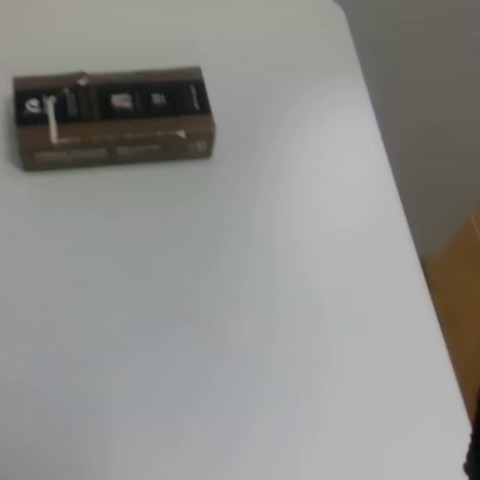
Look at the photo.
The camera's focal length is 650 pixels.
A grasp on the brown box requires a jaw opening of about 0.068 meters.
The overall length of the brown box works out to 0.142 meters.
